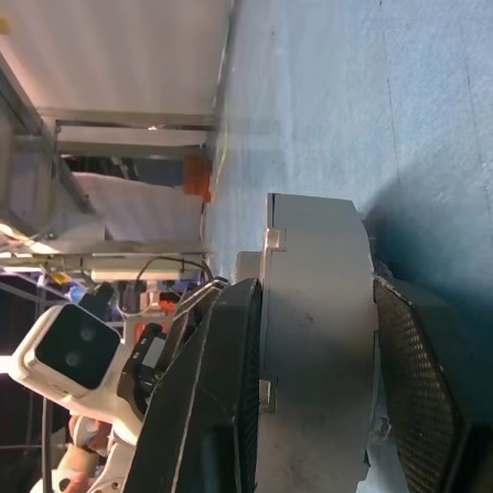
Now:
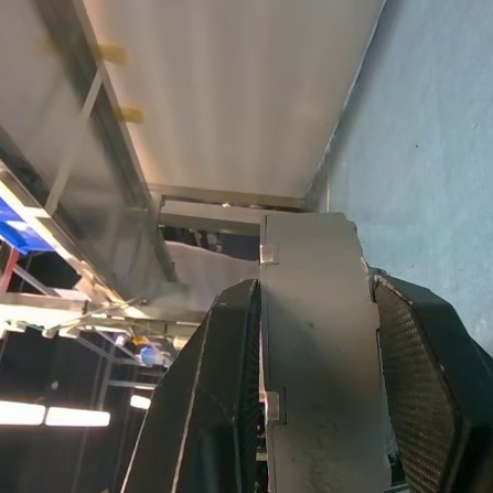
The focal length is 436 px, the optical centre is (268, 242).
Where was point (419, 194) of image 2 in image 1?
[276, 88]
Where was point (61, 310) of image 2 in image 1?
out of view
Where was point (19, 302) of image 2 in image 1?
out of view
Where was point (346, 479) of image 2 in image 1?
moved
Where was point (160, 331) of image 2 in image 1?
[76, 265]
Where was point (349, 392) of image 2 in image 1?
moved
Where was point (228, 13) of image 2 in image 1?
out of view
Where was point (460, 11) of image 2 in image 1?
out of view
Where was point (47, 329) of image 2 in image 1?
out of view
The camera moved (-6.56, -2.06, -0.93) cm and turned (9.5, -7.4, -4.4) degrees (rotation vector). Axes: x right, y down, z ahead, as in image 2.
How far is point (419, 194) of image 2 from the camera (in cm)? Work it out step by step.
In image 1: (276, 88)
Lens distortion: small
Without the rotation = (276, 88) rotated by (-9.5, 7.4, 4.4) degrees = (340, 167)
Shift in x = 340 - 419 = -79 px
Pixels from centre = 340 - 268 = 72 px
Depth = (focal length · move right - pixels from centre · move ahead) / shift = (436 · (-6.56) - 72 · (-0.93)) / (-79) = (-2860.16 - (-66.96)) / (-79) = -2793.2 / (-79) = 35.4 cm
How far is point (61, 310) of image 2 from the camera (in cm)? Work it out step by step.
In image 1: out of view, so can't triangulate
Estimated depth ≈ 90.0 cm
